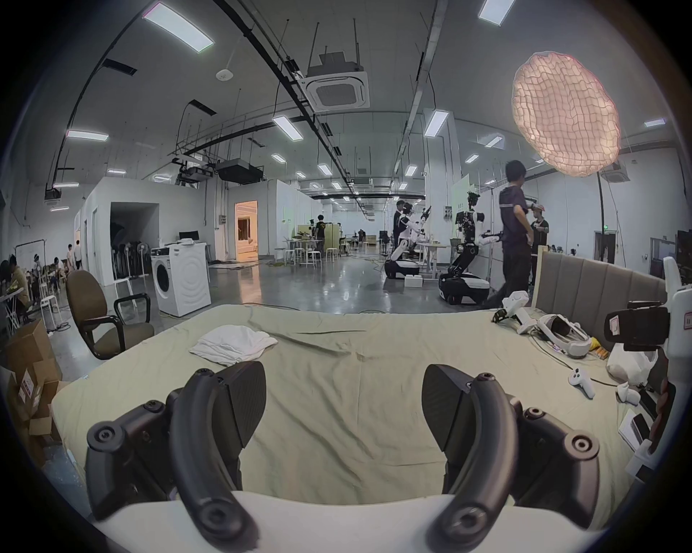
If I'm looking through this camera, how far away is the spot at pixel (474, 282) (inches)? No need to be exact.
About 93 in.

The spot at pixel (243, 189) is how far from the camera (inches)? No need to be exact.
About 256 in.

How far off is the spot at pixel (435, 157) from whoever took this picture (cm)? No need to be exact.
About 511 cm.

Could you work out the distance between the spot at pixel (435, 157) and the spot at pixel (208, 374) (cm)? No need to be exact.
About 680 cm.

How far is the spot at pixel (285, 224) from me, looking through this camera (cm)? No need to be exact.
About 698 cm.

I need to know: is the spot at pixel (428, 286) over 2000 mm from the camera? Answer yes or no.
Yes.

